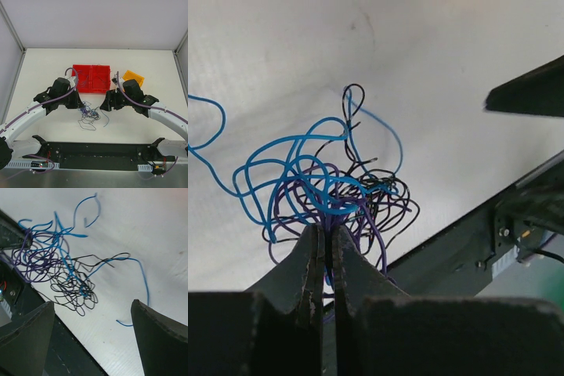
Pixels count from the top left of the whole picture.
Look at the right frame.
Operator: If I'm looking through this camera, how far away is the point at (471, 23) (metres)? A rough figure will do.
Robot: 0.35
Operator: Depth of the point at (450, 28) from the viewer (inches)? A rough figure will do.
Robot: 13
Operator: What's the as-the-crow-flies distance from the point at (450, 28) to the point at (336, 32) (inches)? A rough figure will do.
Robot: 5
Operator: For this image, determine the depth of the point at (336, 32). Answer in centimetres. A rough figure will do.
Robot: 26
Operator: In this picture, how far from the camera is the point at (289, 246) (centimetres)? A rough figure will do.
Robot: 28
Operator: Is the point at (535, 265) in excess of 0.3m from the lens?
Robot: yes
